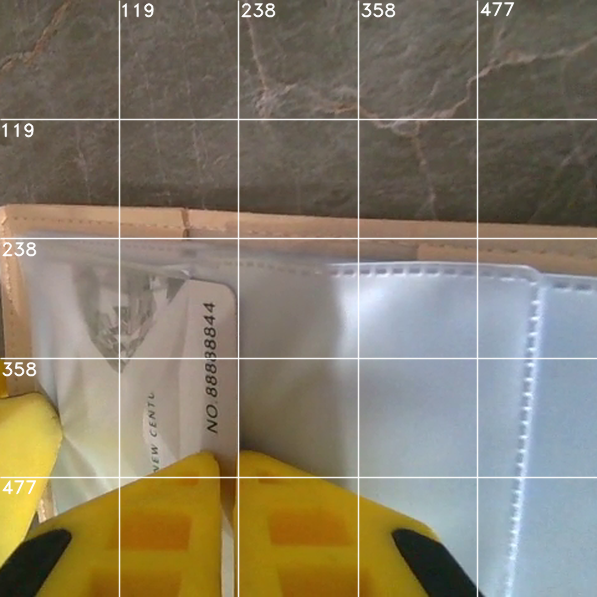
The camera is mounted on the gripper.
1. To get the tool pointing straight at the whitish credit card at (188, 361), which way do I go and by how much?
left 0.8 cm; up 2.0 cm
